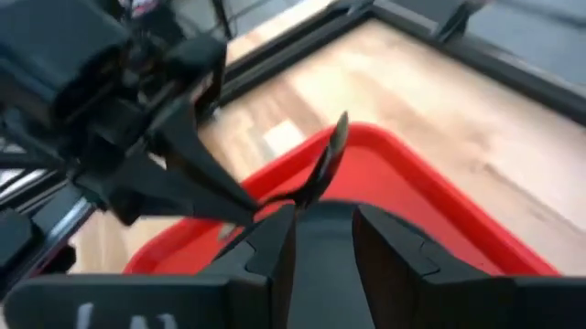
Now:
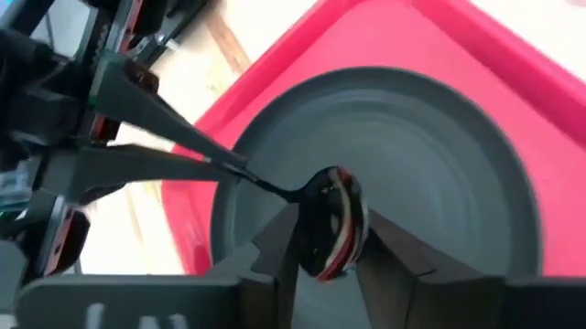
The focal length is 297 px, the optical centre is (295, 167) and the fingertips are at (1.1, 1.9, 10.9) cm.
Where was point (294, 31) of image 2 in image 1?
[290, 157]
